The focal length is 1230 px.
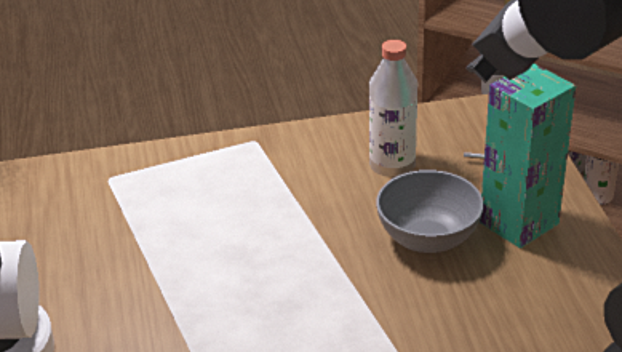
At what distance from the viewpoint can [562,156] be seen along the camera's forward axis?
4.877 ft

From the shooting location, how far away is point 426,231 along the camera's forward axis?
155.1 centimetres

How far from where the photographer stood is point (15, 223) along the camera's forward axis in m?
1.597

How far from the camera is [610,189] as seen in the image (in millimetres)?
2518

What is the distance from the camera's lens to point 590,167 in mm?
2496
